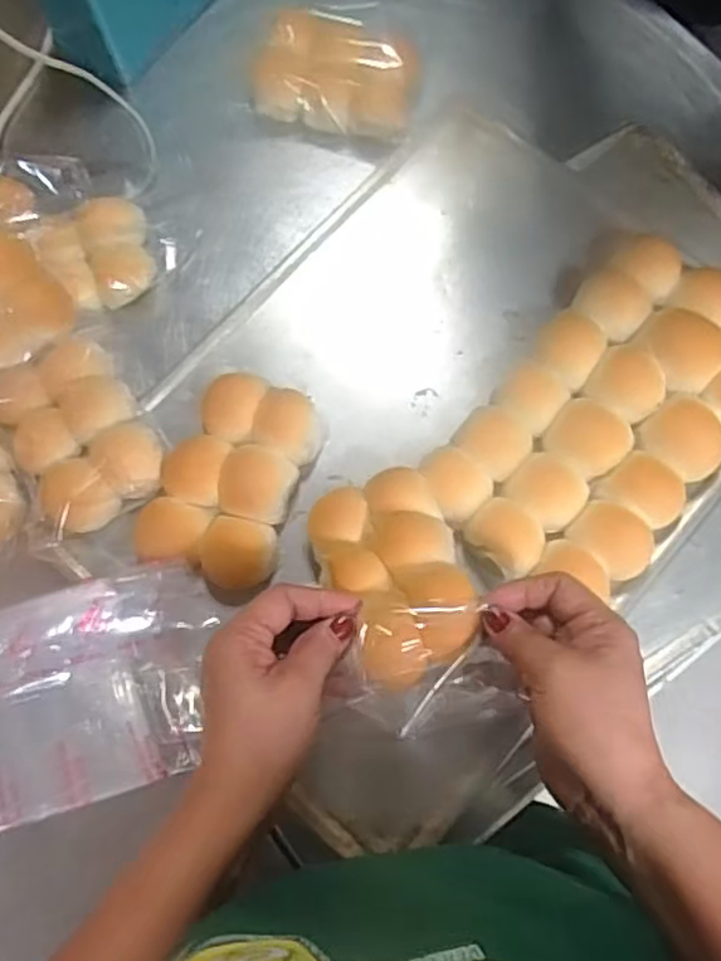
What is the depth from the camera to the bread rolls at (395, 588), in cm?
42.9
